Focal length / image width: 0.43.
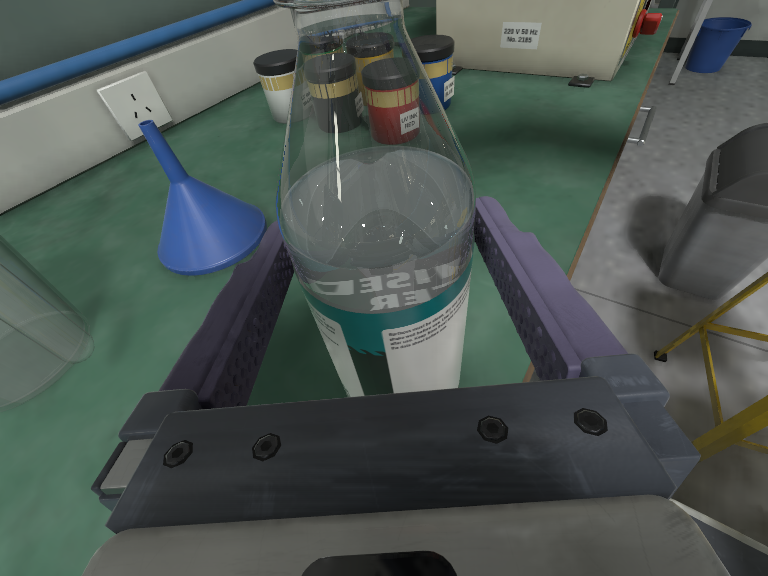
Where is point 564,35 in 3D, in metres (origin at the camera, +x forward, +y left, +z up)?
(0.534, -0.273, 0.382)

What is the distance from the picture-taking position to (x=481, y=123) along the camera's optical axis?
0.50m

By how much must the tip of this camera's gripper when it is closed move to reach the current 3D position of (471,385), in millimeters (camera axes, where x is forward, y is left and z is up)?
(77, -61, -97)

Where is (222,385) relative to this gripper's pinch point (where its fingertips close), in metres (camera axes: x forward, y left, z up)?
(-0.078, 0.040, -0.054)

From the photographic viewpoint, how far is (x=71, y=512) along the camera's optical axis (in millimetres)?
217

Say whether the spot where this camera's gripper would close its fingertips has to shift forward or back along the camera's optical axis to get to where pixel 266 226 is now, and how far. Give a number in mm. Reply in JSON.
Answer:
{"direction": "forward", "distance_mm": 222}

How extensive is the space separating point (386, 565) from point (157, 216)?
48.9 cm

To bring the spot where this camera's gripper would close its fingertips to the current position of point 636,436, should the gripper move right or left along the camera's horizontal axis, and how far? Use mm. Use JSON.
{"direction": "right", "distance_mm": 38}

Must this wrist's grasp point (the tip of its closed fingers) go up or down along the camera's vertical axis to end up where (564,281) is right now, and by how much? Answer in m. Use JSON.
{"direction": "down", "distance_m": 0.028}

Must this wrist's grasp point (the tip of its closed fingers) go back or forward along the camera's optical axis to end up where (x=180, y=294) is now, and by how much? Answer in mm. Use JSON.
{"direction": "forward", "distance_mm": 168}

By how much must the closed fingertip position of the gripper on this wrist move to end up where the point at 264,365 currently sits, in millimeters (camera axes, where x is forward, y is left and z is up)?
(106, 91, -89)

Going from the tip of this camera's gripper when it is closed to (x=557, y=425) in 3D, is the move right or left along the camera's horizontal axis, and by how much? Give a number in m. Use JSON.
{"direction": "right", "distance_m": 0.028}

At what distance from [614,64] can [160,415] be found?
69.6cm

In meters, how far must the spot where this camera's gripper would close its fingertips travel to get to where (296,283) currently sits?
0.18

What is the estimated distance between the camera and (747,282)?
1281 mm

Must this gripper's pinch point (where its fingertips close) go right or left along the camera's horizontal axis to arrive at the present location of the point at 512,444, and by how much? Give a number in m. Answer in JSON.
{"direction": "right", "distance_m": 0.020}

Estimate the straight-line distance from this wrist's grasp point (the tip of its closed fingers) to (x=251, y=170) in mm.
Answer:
384

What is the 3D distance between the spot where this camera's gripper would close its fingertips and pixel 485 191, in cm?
26.2

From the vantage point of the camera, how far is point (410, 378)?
15.1 centimetres

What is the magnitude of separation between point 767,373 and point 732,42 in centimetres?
249.6
